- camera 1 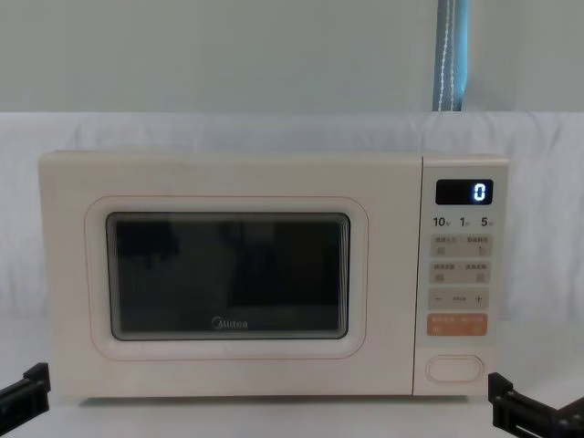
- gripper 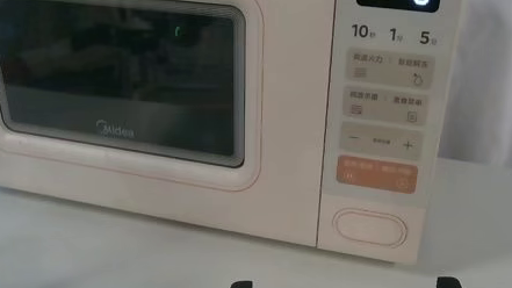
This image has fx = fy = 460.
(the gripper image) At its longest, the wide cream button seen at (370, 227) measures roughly 58 millimetres.
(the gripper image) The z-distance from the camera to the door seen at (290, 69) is 323 millimetres.
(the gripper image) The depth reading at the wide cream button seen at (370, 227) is 356 millimetres.
